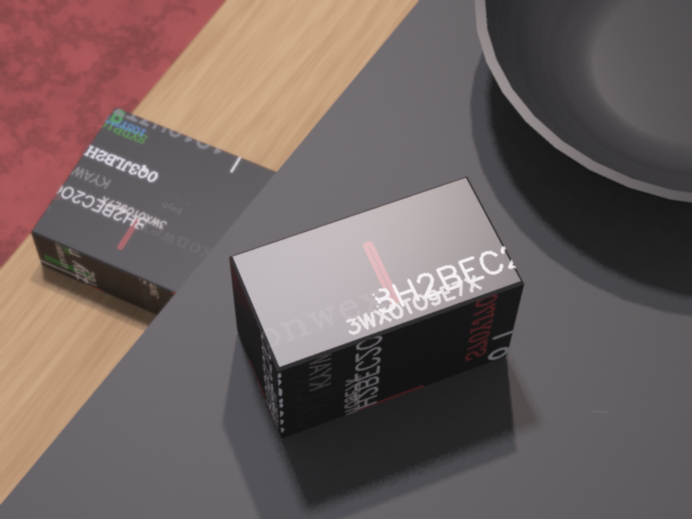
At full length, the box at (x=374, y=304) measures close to 3 inches.
